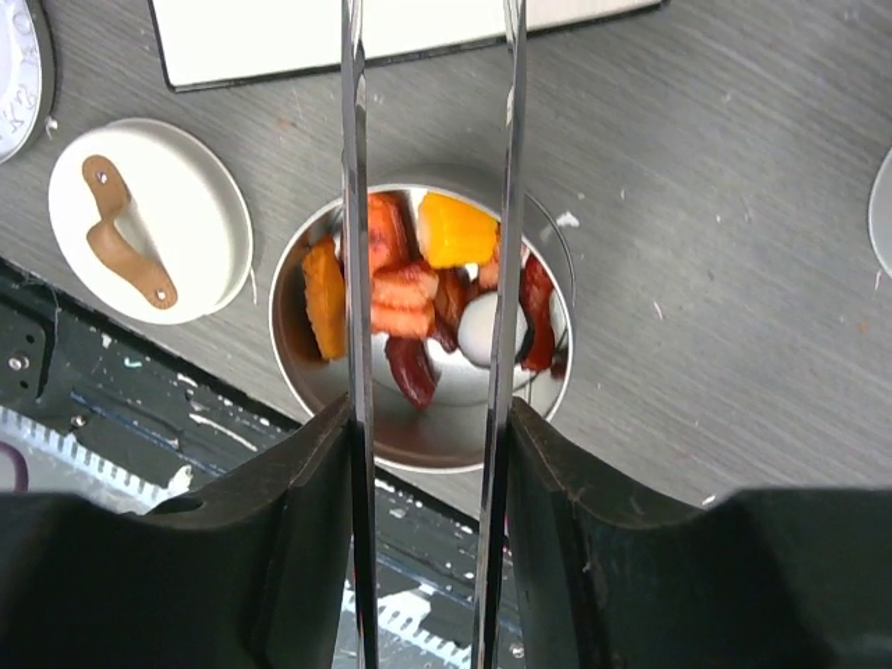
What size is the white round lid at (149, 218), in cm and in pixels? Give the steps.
True size ≈ 10.4 cm
Endpoints: (114, 123), (188, 320)
Size in the image = √((188 - 114)² + (320 - 123)²) = 210 px
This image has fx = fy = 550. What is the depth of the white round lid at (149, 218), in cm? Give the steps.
Distance from the camera = focal length · true size / size in the image = 550 · 10.4 / 210 = 27.2 cm
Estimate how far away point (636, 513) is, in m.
0.069
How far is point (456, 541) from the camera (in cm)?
36.4
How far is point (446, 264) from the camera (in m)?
0.243
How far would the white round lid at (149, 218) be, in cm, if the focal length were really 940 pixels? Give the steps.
Distance from the camera = focal length · true size / size in the image = 940 · 10.4 / 210 = 46.6 cm
